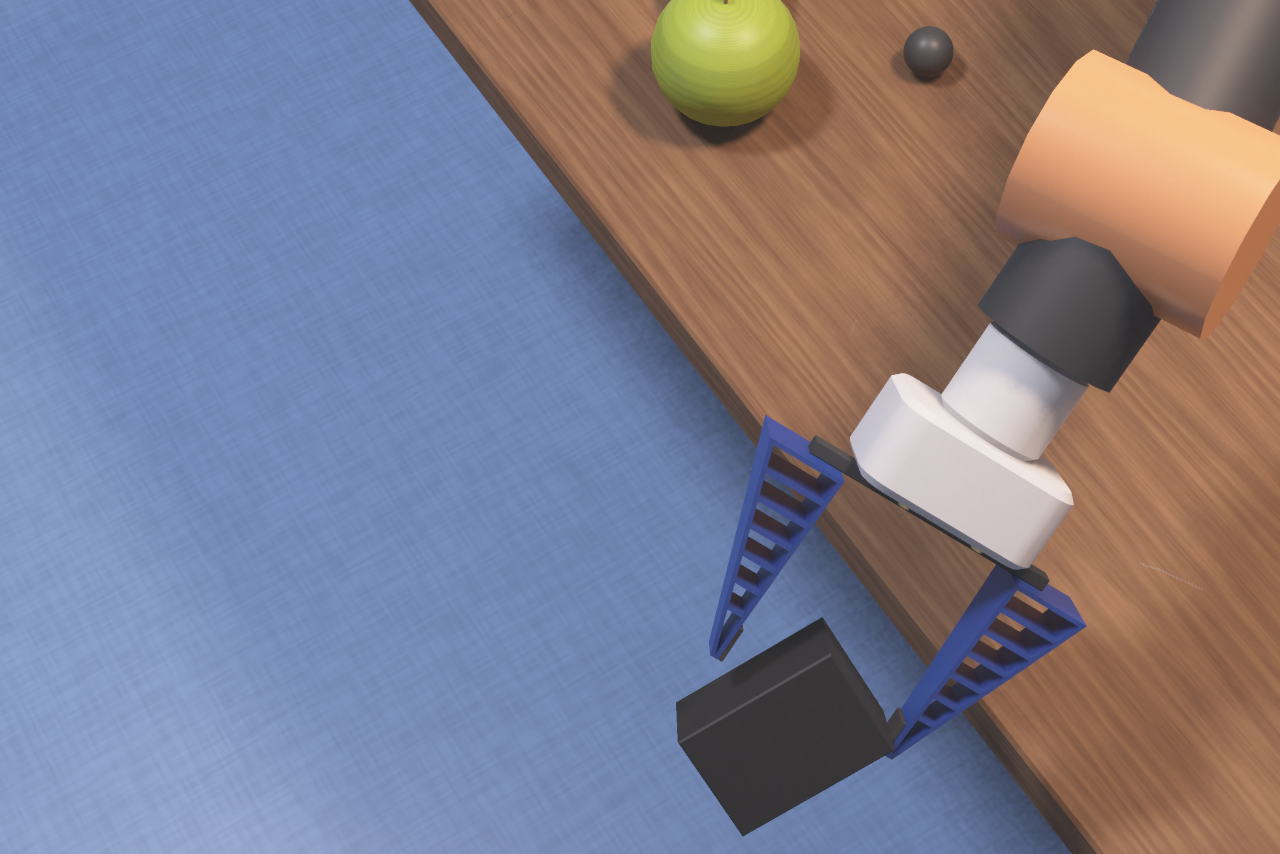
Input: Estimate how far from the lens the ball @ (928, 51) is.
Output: 1.08 m
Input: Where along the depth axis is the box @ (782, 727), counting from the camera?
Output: 0.79 m
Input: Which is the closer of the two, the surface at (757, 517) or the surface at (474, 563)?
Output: The surface at (757, 517)
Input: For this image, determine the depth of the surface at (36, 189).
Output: 1.92 m
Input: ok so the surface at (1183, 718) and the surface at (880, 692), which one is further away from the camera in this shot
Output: The surface at (880, 692)
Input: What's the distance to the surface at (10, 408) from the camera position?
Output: 1.78 m
